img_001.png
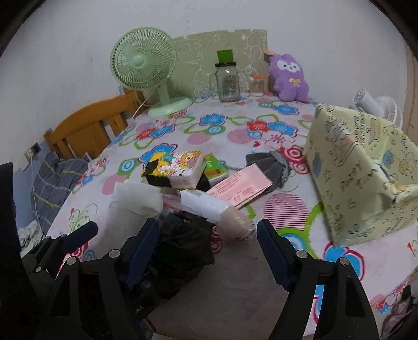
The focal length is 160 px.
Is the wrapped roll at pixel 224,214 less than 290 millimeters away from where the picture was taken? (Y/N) Y
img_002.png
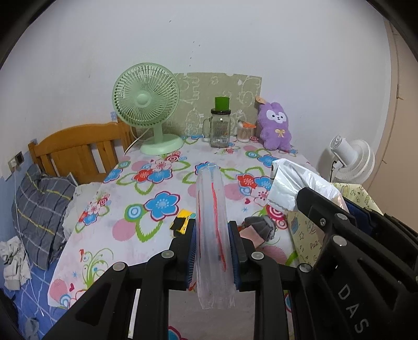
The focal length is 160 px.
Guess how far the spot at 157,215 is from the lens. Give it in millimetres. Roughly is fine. 326
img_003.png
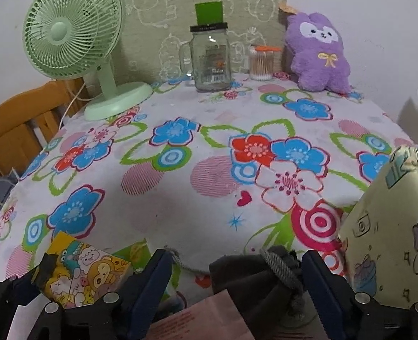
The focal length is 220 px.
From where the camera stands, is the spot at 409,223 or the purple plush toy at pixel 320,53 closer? spot at 409,223
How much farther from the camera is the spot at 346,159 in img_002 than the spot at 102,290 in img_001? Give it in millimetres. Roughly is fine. 550
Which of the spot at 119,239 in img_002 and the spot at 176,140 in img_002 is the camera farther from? spot at 176,140 in img_002
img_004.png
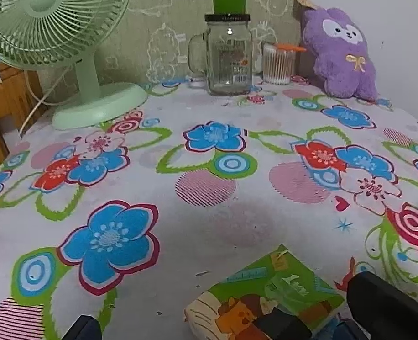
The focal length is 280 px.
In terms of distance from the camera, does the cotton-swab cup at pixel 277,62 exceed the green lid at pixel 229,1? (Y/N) Y
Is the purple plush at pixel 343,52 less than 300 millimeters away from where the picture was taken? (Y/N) N
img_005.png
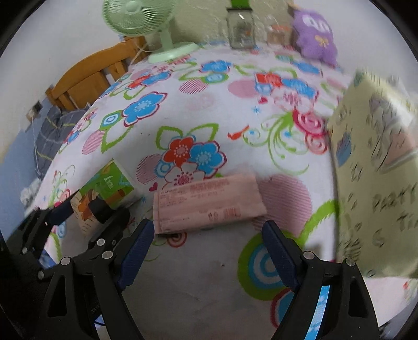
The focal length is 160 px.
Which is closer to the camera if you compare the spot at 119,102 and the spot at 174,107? spot at 174,107
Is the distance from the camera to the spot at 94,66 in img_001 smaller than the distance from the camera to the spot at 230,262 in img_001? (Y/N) N
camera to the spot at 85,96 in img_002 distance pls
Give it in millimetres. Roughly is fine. 521
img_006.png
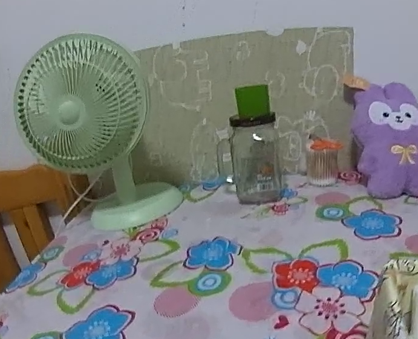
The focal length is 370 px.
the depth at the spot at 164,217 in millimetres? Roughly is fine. 618
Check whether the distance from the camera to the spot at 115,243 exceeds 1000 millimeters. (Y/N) N
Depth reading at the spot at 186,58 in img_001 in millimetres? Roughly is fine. 515
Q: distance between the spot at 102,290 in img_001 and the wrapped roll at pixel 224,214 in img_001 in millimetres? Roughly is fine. 127
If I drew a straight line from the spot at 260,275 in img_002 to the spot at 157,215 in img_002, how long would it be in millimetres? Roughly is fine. 298
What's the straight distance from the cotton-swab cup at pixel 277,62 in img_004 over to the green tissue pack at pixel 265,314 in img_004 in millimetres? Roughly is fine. 484
